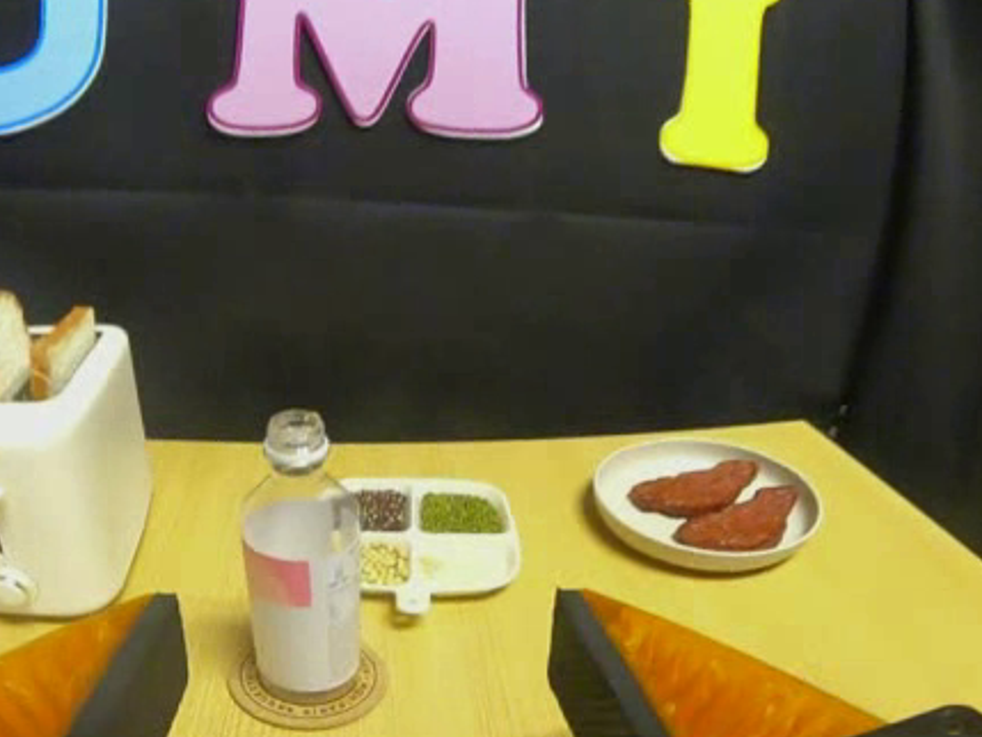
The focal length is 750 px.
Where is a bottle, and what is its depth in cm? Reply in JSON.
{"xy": [298, 509], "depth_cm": 32.7}
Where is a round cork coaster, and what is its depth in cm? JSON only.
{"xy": [298, 715], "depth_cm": 34.9}
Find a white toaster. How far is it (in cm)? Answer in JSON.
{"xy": [24, 468], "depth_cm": 37.4}
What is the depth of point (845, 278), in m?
0.90
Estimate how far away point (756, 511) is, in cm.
54.4
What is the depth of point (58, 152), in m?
0.68
